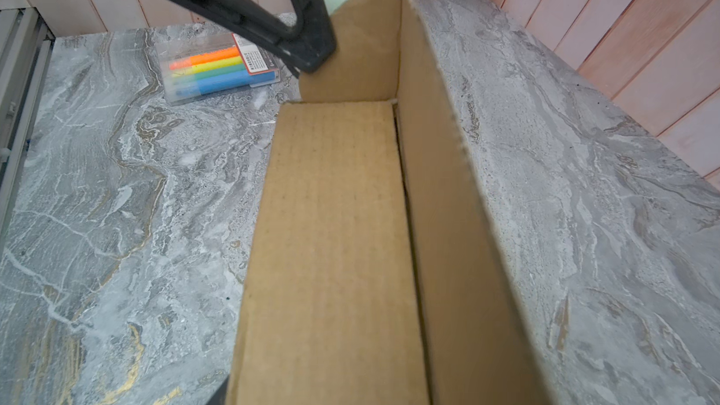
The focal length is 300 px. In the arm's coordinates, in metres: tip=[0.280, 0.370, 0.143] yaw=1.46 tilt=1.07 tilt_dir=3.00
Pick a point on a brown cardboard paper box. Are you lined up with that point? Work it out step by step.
Brown cardboard paper box: at (385, 383)
Spot straight below the gripper: (327, 382)
Offset right in the picture ~ 0.012 m
Offset up in the picture ~ -0.003 m
Picture right, in the arm's axes = (cos(yaw), sin(yaw)) = (cos(1.46), sin(1.46)) = (0.111, 0.994)
Picture up, in the arm's axes = (-sin(yaw), cos(yaw)) = (-0.994, 0.111)
Move = offset right * picture right + offset up * picture up = 0.012 * (0.111, 0.994) + (-0.003) * (-0.994, 0.111) = (0.004, 0.012) m
Goal = tip + move = (0.280, 0.370) + (0.004, 0.012) = (0.284, 0.382) m
Distance to move = sqrt(0.004**2 + 0.012**2) = 0.013 m
Lined up (within 0.02 m)? 0.013 < 0.02, so yes
